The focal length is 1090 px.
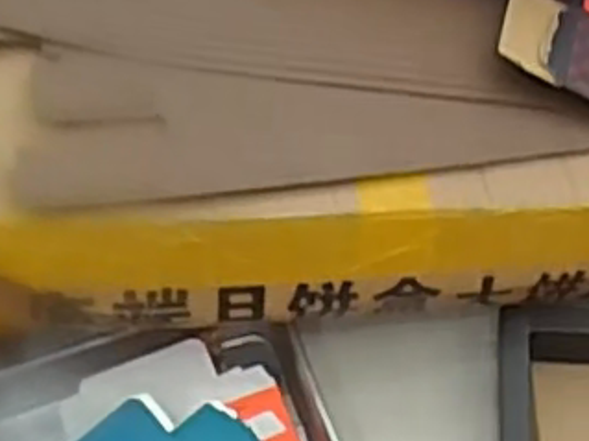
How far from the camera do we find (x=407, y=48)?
778 millimetres

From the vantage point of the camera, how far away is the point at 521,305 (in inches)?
31.36

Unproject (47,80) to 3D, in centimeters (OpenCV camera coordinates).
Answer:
(-16.2, -9.2, 72.6)

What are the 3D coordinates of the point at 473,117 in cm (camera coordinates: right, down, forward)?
(12.4, -7.1, 75.0)

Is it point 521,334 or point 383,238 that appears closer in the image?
point 383,238

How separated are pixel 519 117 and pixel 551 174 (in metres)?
0.046

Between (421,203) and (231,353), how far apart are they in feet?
0.689

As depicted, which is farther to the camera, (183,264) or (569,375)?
(569,375)

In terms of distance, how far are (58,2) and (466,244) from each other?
32.8 centimetres

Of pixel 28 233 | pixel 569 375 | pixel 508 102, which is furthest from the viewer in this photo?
pixel 569 375

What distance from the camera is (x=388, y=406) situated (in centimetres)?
81.9

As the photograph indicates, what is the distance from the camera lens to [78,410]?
2.654 ft

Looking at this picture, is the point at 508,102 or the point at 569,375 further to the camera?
the point at 569,375

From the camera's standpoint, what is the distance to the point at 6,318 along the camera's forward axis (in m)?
0.744

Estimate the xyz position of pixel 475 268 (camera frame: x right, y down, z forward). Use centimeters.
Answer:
(12.4, 3.3, 74.3)

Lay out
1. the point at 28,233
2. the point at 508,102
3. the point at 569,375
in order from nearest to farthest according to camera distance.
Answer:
the point at 28,233 → the point at 508,102 → the point at 569,375

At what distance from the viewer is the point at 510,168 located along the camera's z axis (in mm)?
742

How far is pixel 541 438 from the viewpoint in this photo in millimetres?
811

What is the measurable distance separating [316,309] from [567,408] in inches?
8.87

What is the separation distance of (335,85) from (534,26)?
0.153 metres

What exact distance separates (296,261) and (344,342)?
15.0 cm

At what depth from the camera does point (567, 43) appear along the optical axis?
77.9cm

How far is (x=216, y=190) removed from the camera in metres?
0.711
